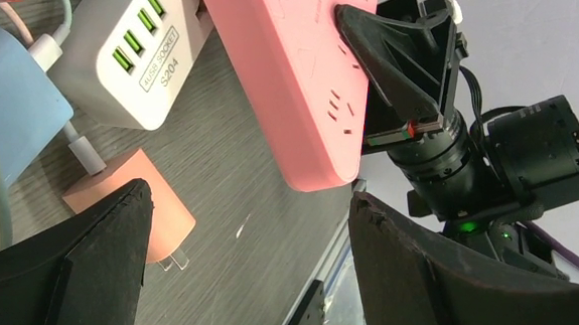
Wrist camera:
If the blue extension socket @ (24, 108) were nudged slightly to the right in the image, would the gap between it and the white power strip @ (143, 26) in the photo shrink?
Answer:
Yes
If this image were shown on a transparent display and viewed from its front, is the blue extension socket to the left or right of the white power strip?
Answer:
Left
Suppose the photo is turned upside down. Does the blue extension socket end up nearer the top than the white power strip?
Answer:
Yes
